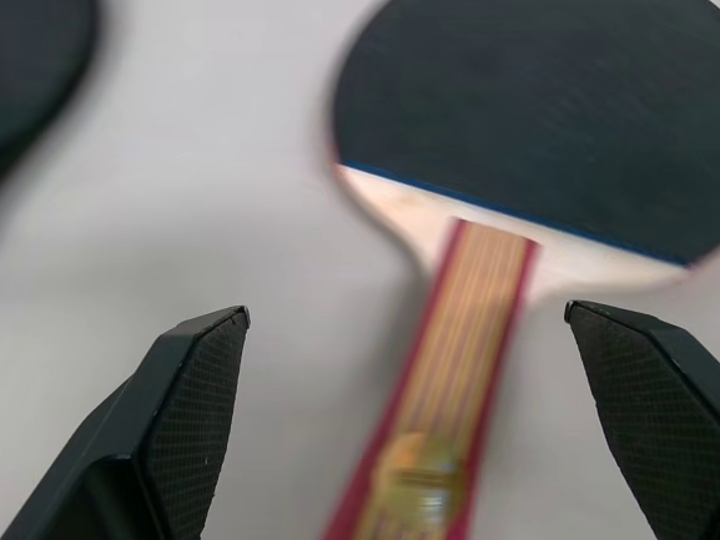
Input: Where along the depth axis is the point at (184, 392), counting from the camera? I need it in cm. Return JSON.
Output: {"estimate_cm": 6.9}
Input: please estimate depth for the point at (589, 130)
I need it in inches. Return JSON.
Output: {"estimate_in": 6.4}
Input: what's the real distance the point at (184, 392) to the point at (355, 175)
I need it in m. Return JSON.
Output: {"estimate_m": 0.111}
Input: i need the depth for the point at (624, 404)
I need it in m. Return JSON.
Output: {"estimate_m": 0.083}
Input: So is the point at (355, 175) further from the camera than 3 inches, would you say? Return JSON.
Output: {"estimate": true}
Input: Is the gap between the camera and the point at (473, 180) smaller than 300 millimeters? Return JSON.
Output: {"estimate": true}
